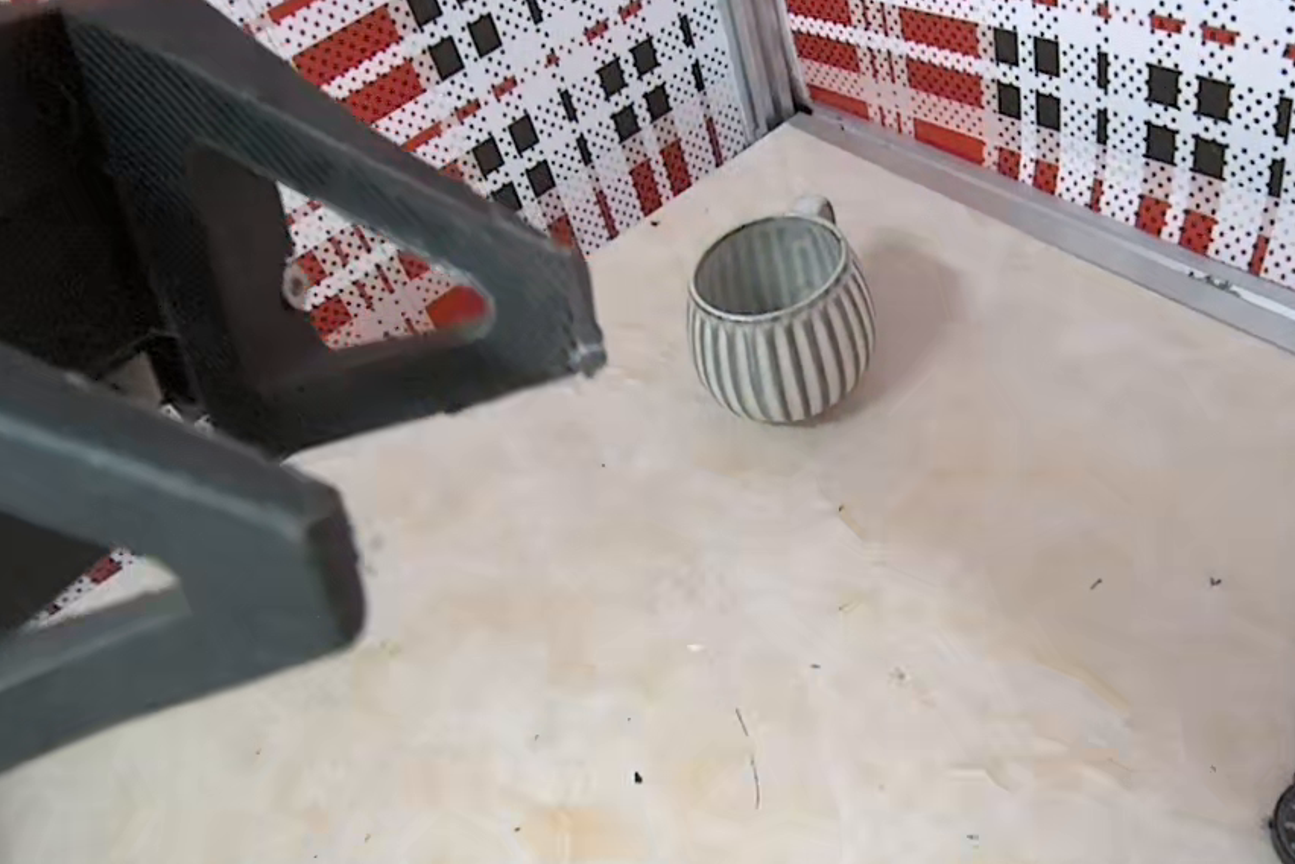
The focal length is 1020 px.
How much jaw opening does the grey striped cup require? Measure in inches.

3.8 inches

